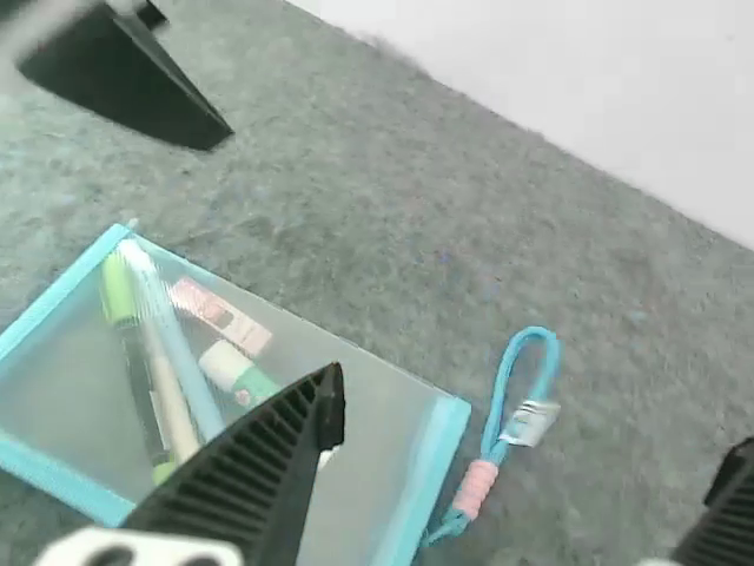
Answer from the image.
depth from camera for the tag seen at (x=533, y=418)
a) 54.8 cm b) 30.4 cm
b
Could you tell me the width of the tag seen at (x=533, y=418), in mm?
20 mm
